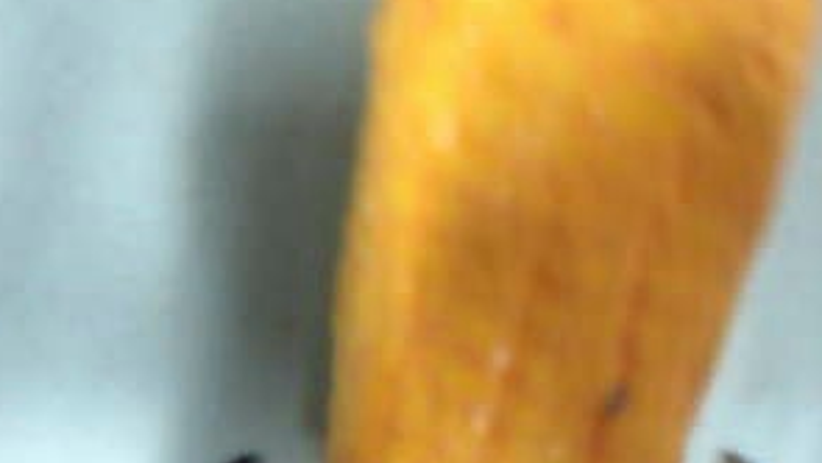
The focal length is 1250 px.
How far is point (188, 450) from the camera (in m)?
0.14
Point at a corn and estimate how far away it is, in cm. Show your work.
Position in the image: (555, 363)
Edge pixels: (333, 323), (692, 426)
Span in pixels = √((692 − 333)² + (426 − 323)²) = 373 px
Actual span ≈ 3.5 cm
Distance from the camera = focal length × actual span ÷ span in pixels = 1250 × 3.5 ÷ 373 = 11.7 cm
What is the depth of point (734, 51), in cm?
10.7
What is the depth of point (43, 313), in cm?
14.1
